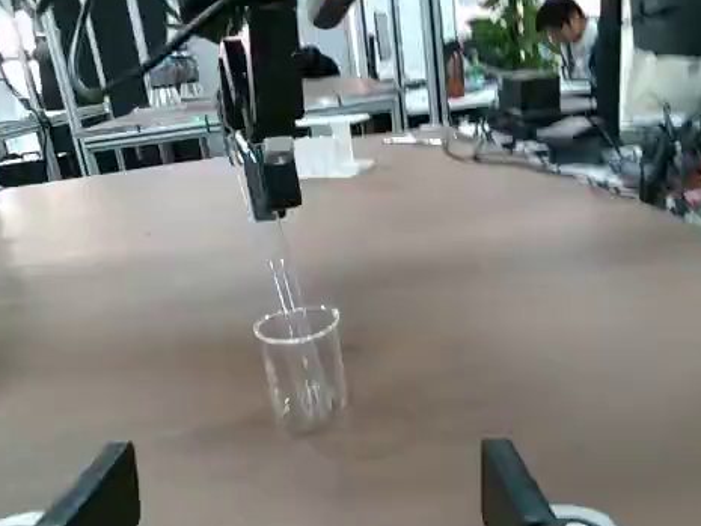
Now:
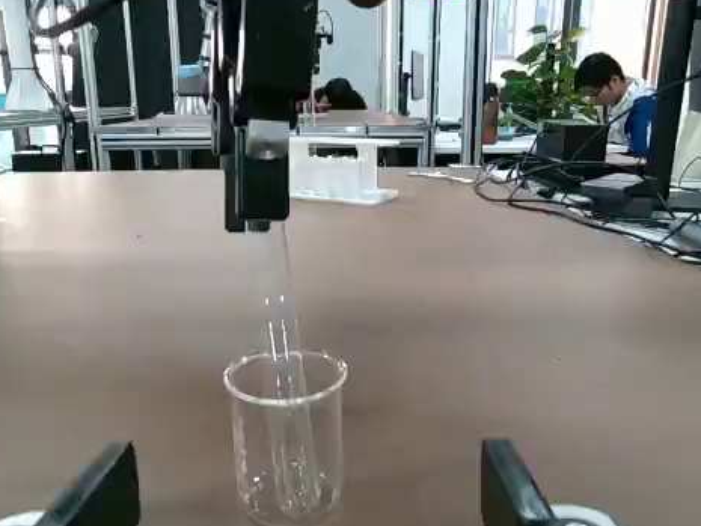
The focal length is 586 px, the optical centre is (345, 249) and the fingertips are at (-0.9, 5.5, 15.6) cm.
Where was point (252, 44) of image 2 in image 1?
[260, 87]
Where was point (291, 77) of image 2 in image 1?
[291, 105]
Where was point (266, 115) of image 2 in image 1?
[276, 133]
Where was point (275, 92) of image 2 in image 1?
[281, 117]
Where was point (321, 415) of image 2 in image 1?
[327, 348]
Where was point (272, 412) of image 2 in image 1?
[290, 352]
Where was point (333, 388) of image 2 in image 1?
[331, 327]
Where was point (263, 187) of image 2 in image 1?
[280, 187]
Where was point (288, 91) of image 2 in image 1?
[290, 114]
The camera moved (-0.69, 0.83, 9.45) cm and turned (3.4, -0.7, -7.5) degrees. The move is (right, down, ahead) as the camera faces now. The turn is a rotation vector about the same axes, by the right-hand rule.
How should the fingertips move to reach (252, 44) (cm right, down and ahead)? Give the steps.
In image 1: (260, 87)
Lens distortion: small
With the camera's turn undone = (260, 87) rotated by (-3.4, 0.7, 7.5) degrees = (288, 115)
Disparity in y = 115 - 44 = 71 px
Pixels from centre = 115 - 249 = -134 px
Depth = (focal length * move down - pixels from centre * move ahead) / disparity = (586 * 0.83 - (-134) * 9.45) / 71 = (486.38 - (-1266.3)) / 71 = 1752.68 / 71 = 24.7 cm
Right of the camera = (x - centre x) * depth / focal length = (252 - 345) * 24.7 / 586 = -3.9 cm
Down from the camera = (y - centre y) * depth / focal length = (44 - 249) * 24.7 / 586 = -8.6 cm
Offset = (right, down, depth) - fingertips = (-3.9, -8.6, 24.7) - (-0.9, 5.5, 15.6) = (-3.0, -14.1, 9.1) cm
Between the fingers? no
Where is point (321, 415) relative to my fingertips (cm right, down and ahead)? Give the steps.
In image 1: (327, 348)
Lens distortion: small
With the camera's turn undone = (327, 348) rotated by (-3.4, 0.7, 7.5) degrees = (319, 381)
Disparity in y = 381 - 415 = -34 px
Pixels from centre = 381 - 249 = 132 px
Depth = (focal length * move down - pixels from centre * move ahead) / disparity = (586 * 0.83 - 132 * 9.45) / (-34) = (486.38 - 1247.4) / (-34) = -761.02 / (-34) = 22.4 cm
Right of the camera = (x - centre x) * depth / focal length = (321 - 345) * 22.4 / 586 = -0.9 cm
Down from the camera = (y - centre y) * depth / focal length = (415 - 249) * 22.4 / 586 = 6.3 cm
Offset = (right, down, depth) - fingertips = (-0.9, 6.3, 22.4) - (-0.9, 5.5, 15.6) = (0.0, 0.8, 6.8) cm
Between the fingers? no
